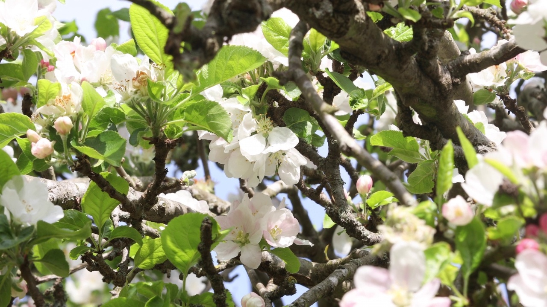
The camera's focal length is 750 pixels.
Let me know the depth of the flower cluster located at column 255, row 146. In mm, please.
471 mm
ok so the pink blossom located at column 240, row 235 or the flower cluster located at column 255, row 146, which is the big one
The flower cluster
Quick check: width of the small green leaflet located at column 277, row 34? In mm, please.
18 mm
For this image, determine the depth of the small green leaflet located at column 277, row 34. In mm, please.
470 mm
